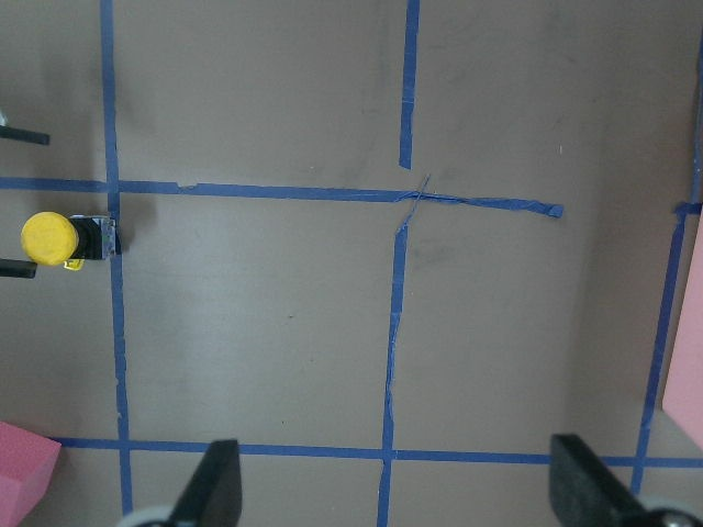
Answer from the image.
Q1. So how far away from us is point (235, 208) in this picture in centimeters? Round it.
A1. Roughly 43 cm

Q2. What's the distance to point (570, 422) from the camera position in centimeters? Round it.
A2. Roughly 47 cm

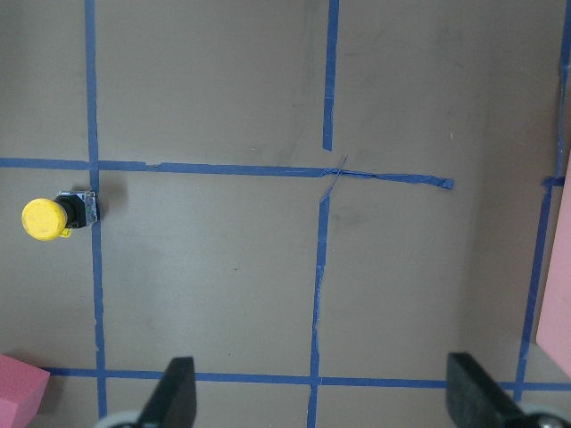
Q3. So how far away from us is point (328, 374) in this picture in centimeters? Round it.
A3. Roughly 47 cm

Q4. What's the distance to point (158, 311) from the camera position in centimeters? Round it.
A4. Roughly 46 cm

